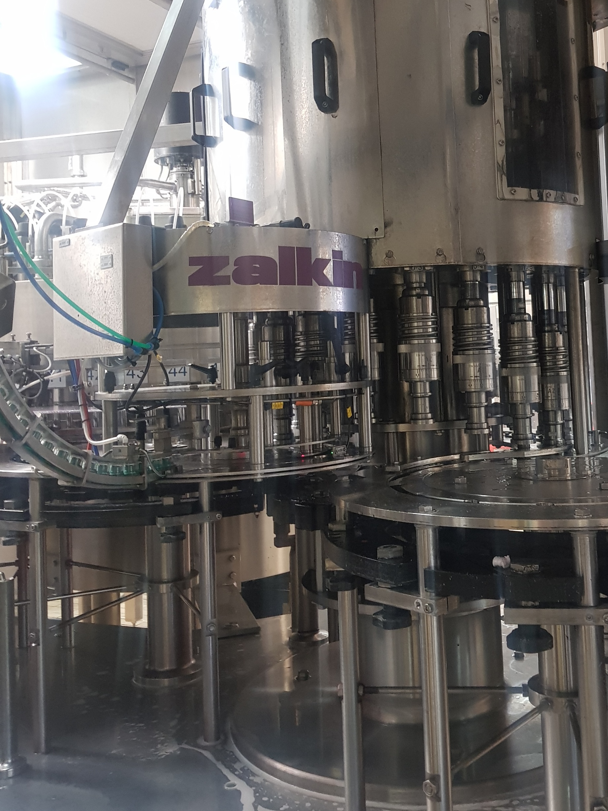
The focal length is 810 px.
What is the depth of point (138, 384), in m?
1.55
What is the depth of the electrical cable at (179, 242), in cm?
164.0
